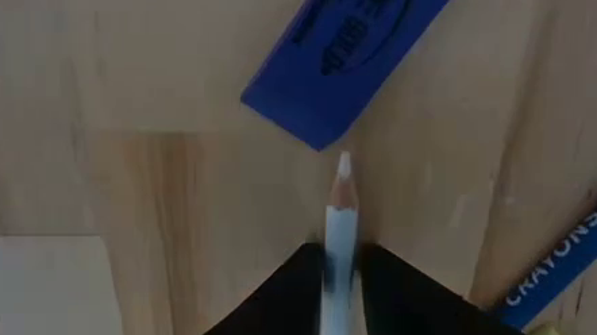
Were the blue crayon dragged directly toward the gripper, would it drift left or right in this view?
left
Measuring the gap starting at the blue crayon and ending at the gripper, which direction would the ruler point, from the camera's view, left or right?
left
